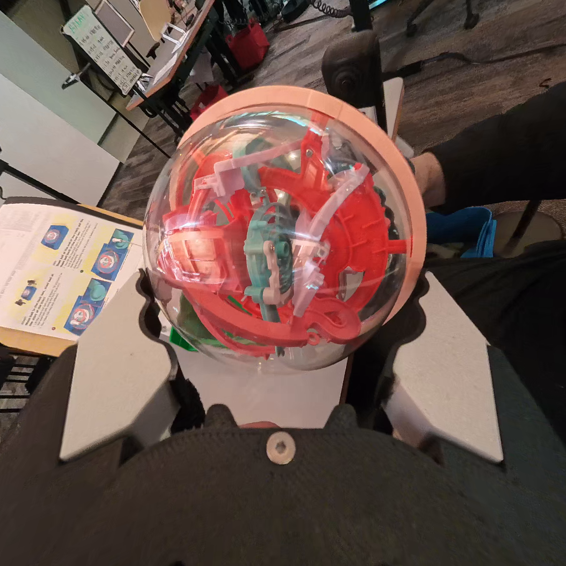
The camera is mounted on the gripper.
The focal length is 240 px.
Going straight from the surface at 126,153 to the surface at 3,370 covers 4.41 m.
Between the surface at 537,80 and the surface at 459,56, the distance is 0.49 m.
Straight-line distance, the surface at 559,306 to the surface at 8,387: 4.35 m.
The surface at 202,269 has a depth from the camera of 0.11 m.
The distance from the camera to the surface at 459,56 is 1.39 m.
